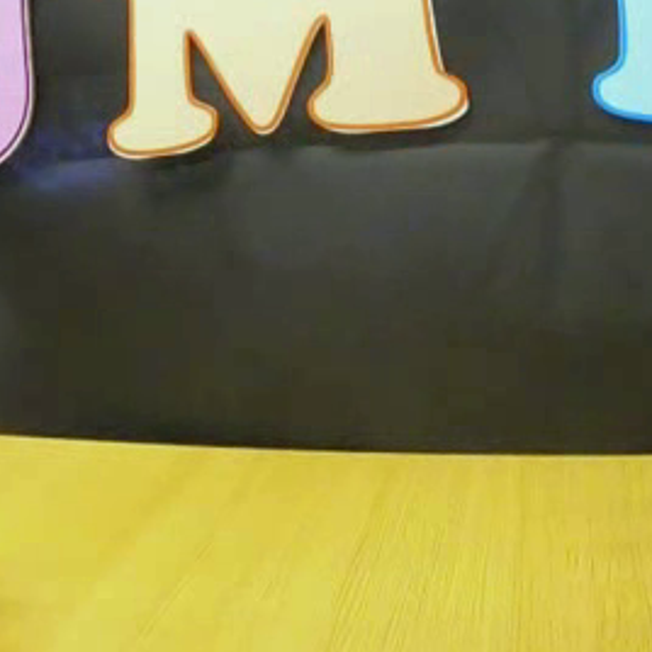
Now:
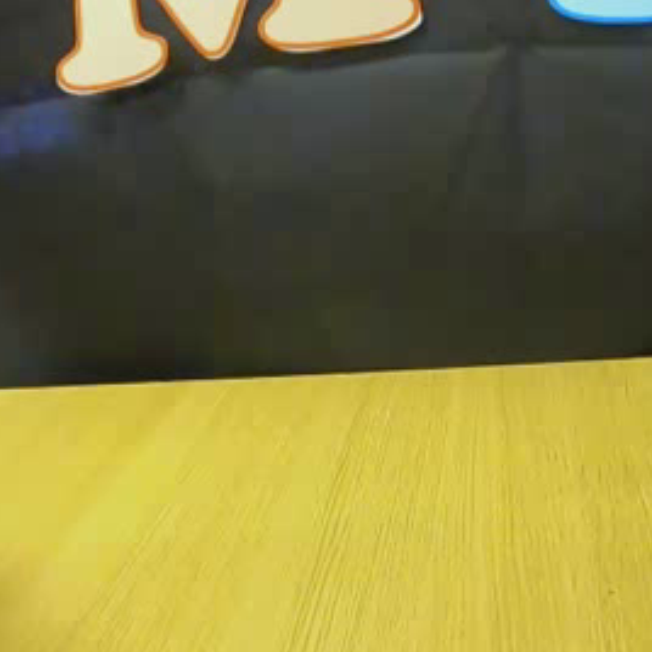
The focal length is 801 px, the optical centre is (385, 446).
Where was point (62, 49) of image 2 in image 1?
[114, 110]
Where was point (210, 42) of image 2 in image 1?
[259, 116]
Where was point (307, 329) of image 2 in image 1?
[337, 404]
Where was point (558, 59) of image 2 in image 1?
[599, 155]
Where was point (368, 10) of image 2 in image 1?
[416, 95]
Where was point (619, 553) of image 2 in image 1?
[619, 648]
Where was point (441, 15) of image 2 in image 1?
[487, 104]
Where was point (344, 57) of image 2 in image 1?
[389, 140]
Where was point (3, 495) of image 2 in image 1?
[30, 546]
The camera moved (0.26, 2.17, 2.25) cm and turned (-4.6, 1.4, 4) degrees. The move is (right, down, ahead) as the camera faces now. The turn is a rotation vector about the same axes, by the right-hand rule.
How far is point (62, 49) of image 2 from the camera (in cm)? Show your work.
In image 1: (114, 110)
Lens distortion: too large to triangulate
Estimated depth ≈ 64.1 cm
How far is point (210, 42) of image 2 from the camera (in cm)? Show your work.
In image 1: (259, 116)
Lens distortion: too large to triangulate
Estimated depth ≈ 62.7 cm
